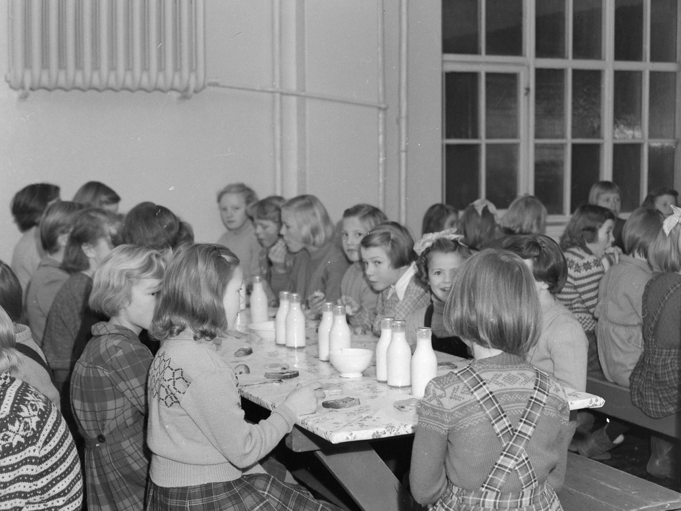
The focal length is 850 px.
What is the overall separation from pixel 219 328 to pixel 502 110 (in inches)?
209

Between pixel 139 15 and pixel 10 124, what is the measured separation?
1.20m

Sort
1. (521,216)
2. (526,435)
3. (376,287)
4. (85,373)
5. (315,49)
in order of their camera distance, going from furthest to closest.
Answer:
(315,49) → (521,216) → (376,287) → (85,373) → (526,435)

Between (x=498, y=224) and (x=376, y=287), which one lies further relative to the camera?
(x=498, y=224)

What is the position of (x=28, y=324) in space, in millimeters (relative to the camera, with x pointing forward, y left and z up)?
(4407, 1629, -360)

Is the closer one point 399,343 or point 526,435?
point 526,435

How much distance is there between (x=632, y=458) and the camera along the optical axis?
4326 millimetres

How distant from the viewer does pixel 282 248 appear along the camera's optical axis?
5.39 meters

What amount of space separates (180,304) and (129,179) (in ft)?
13.5

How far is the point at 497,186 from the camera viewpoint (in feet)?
23.7

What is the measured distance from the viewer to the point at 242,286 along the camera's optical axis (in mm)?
2570

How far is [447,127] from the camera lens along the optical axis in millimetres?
7060

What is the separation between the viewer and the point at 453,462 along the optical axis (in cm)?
203

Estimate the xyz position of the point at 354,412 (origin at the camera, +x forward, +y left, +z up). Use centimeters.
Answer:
(249, -4, -46)

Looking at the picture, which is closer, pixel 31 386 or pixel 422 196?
pixel 31 386

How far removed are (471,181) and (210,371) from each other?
17.1 ft

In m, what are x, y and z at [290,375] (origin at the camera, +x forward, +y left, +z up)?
(2.95, 0.17, -0.41)

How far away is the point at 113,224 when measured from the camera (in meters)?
3.95

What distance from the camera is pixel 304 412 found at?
245 centimetres

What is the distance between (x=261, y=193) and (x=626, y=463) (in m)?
3.41

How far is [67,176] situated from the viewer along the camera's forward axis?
19.9ft

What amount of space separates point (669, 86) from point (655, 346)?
469 centimetres

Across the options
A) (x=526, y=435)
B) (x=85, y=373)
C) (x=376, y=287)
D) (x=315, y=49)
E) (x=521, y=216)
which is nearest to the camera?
(x=526, y=435)
